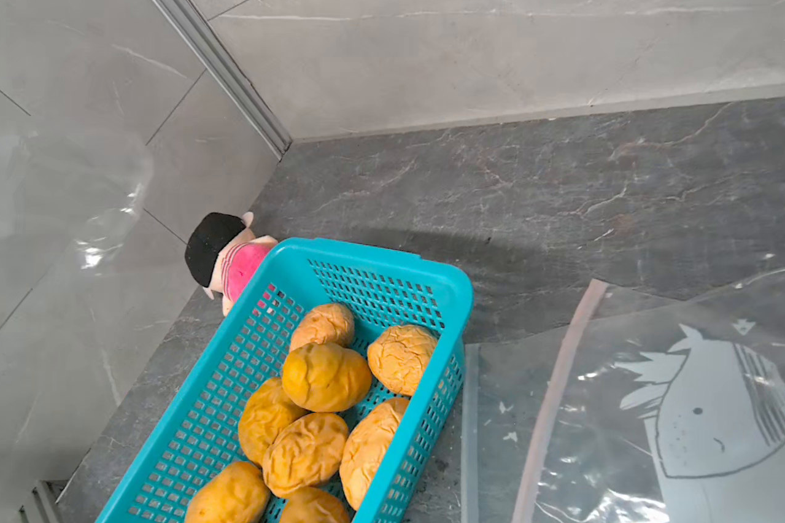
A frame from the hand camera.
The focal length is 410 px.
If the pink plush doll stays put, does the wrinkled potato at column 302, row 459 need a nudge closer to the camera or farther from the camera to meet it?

farther

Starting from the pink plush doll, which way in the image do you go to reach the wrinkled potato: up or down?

down

